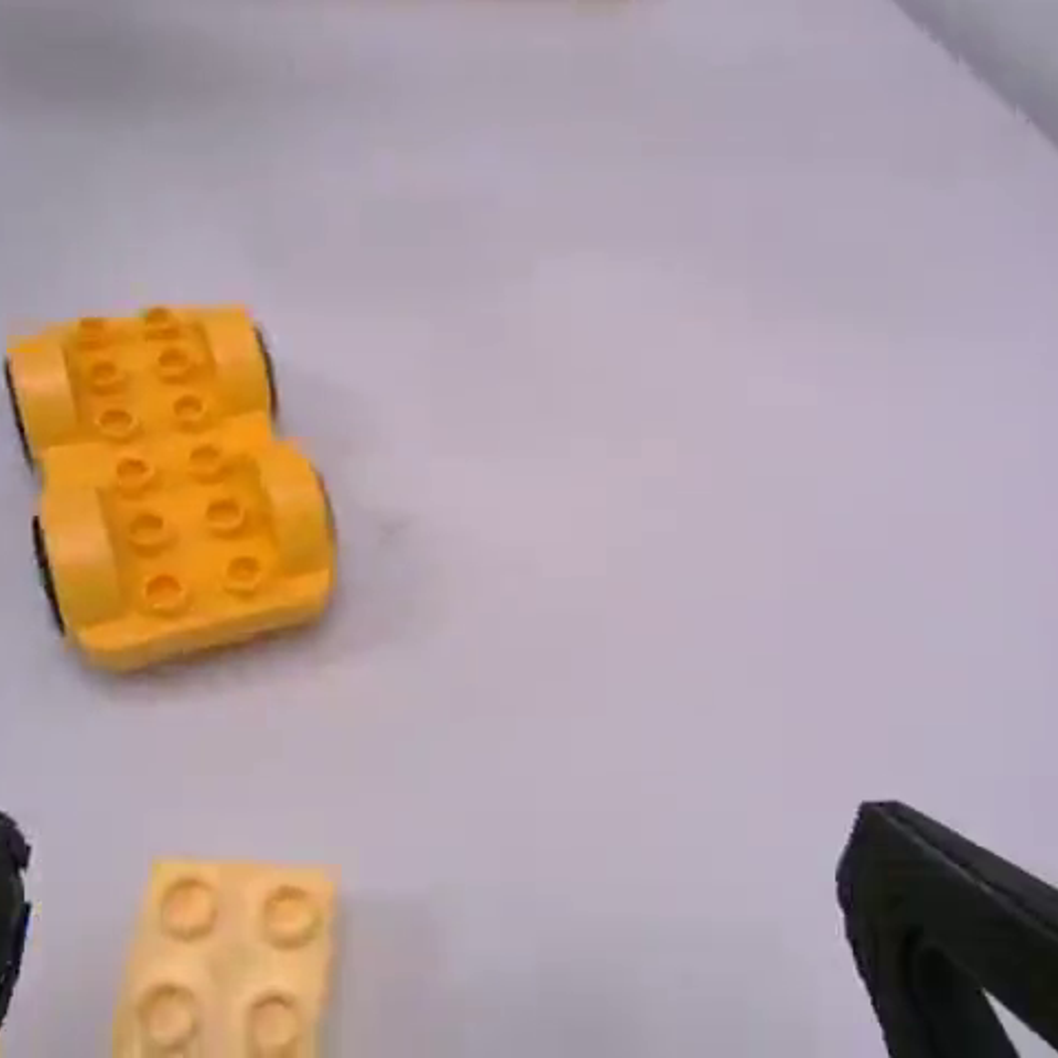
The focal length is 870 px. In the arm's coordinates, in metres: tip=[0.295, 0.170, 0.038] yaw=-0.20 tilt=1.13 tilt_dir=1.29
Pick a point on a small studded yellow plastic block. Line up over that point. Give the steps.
Small studded yellow plastic block: at (228, 973)
Going straight down, the gripper lands at: (364, 1000)
Error right in the picture ≈ -0.023 m
Error up in the picture ≈ -0.001 m
Picture right, in the arm's axes = (cos(yaw), sin(yaw)) = (cos(-0.20), sin(-0.20)) = (0.980, -0.199)
Picture up, in the arm's axes = (-sin(yaw), cos(yaw)) = (0.199, 0.980)
Move = error right × picture right + error up × picture up = -0.023 × (0.980, -0.199) + (-0.001) × (0.199, 0.980) = (-0.023, 0.004) m
New position = tip + move = (0.295, 0.170) + (-0.023, 0.004) = (0.272, 0.174) m
Length of the move = √((-0.023)² + 0.004²) = 0.023 m
Lined up before moving (within 0.02 m)? 0.023 ≥ 0.02, so no
